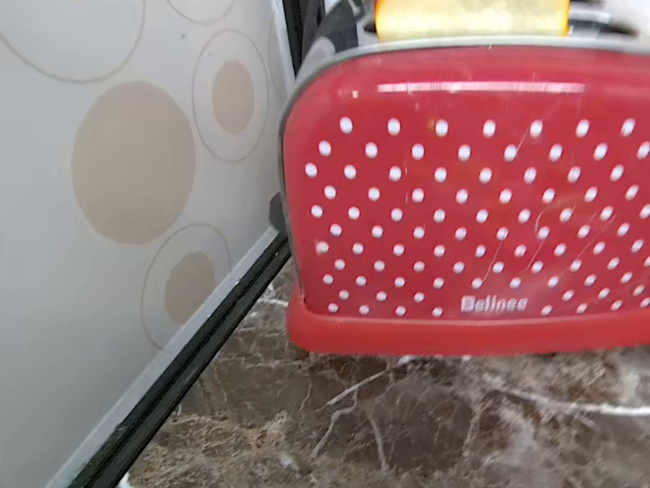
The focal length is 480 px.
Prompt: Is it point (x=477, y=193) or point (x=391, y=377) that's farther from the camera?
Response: Point (x=391, y=377).

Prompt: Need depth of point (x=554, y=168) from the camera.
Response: Around 239 mm.

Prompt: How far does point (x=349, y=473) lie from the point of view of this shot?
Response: Around 287 mm.

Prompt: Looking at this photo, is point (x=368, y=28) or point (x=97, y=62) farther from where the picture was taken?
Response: Point (x=97, y=62).

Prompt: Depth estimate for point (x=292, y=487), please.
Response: Around 287 mm.

